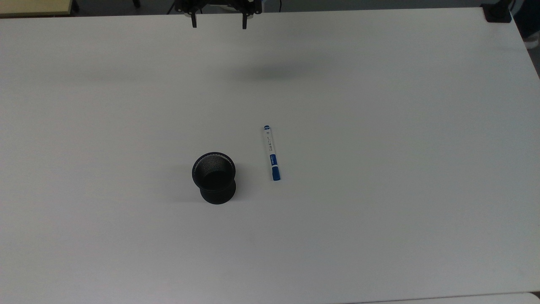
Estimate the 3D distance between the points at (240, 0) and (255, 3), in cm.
2.8
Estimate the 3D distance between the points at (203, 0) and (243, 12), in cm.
7.6
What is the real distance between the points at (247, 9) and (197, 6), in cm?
8.7
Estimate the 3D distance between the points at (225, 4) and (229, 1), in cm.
2.1
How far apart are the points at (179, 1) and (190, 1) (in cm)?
3.2
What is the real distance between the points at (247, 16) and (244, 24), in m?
0.019
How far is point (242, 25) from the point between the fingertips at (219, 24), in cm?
4.7
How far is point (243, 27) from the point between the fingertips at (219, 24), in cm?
4.8
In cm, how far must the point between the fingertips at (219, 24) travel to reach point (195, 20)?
4.8
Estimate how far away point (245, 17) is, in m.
0.685
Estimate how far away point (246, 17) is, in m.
0.692
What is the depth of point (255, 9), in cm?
66.7
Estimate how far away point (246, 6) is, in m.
0.676
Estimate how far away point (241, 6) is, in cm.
65.6
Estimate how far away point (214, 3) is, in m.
0.649
